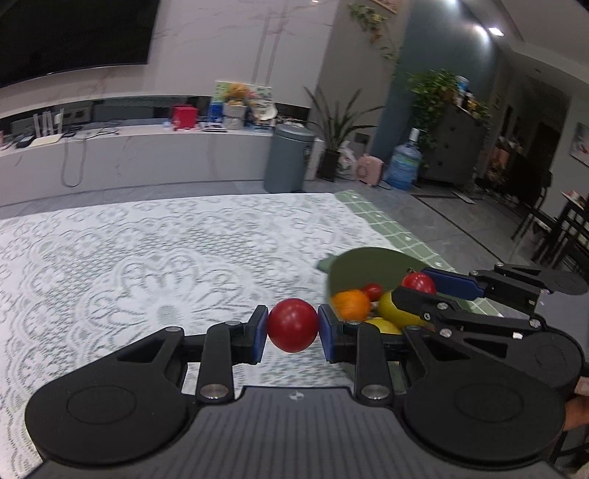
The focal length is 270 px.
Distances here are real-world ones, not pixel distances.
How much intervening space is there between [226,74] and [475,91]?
3158 mm

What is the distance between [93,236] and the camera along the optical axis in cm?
36.3

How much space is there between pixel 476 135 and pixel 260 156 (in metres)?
2.78

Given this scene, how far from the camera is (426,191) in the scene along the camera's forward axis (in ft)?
8.53

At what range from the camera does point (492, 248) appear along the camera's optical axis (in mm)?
1852

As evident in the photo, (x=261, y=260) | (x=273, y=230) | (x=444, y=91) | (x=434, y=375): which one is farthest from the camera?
(x=444, y=91)

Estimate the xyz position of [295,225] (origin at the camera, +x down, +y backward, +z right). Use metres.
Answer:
(-0.040, -0.530, 0.000)

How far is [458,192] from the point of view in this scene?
303.8cm

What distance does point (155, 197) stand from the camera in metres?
1.32

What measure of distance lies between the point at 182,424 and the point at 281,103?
2.03 meters

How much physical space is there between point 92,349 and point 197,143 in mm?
1417

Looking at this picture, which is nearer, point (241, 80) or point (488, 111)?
point (241, 80)

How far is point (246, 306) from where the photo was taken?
0.33 metres

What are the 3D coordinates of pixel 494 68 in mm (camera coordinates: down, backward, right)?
(-2560, -2537, 2865)

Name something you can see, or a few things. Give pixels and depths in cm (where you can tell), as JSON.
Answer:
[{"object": "small red round fruit", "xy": [293, 325], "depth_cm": 13.9}, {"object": "lace tablecloth", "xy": [147, 265]}]

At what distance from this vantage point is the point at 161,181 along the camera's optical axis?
1.42m

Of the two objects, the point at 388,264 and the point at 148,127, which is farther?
the point at 148,127

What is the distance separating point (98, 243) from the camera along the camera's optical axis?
0.35 m
